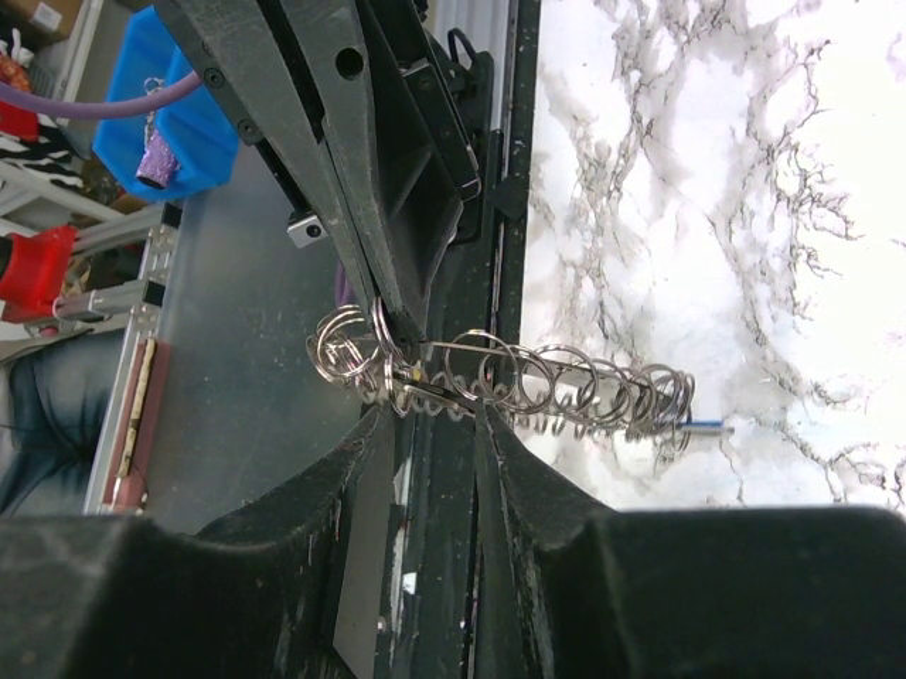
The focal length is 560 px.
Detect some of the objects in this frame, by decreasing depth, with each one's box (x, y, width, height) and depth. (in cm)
1. red plastic object: [0, 225, 76, 98]; 87.1 cm
2. blue plastic bin: [93, 7, 145, 195]; 69.6 cm
3. purple keychain: [136, 78, 42, 112]; 67.7 cm

